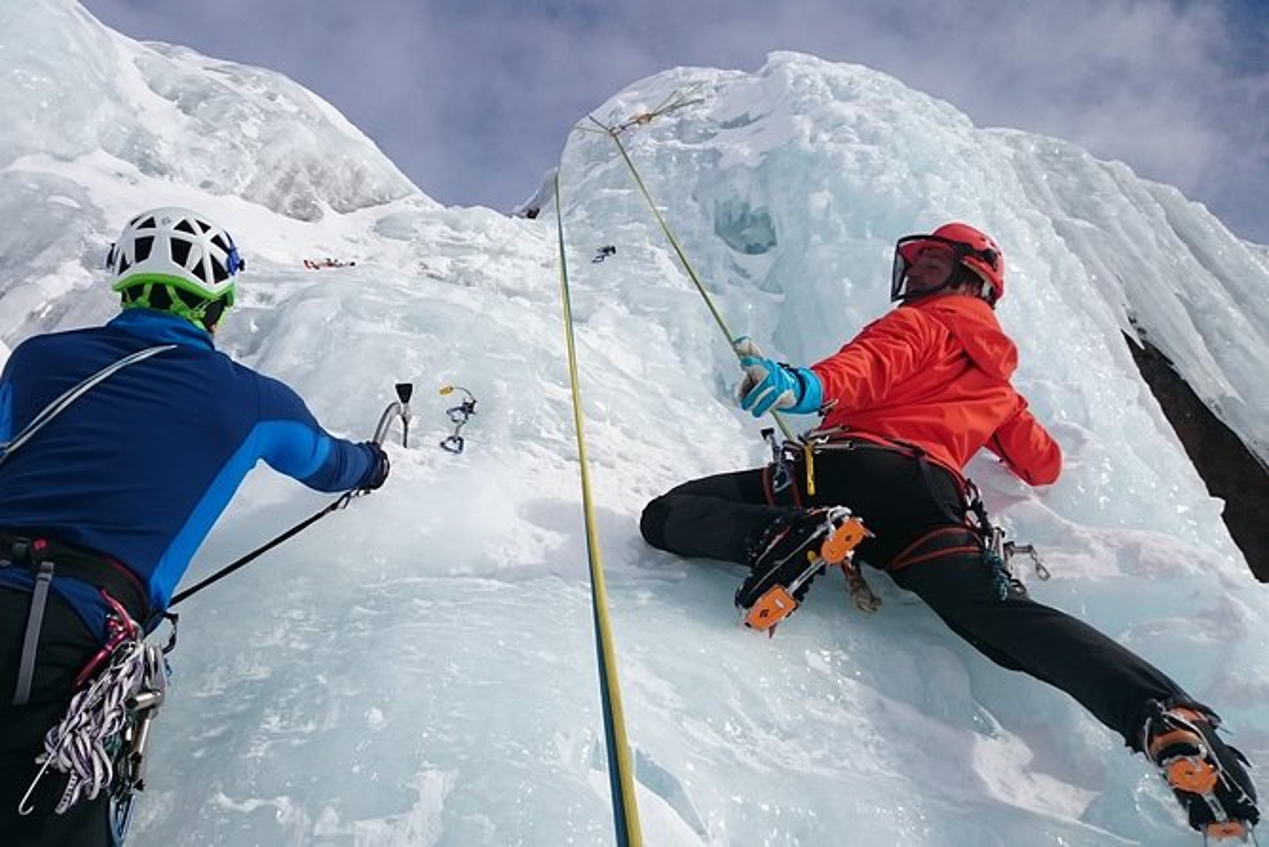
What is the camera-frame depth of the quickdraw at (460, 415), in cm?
361.8
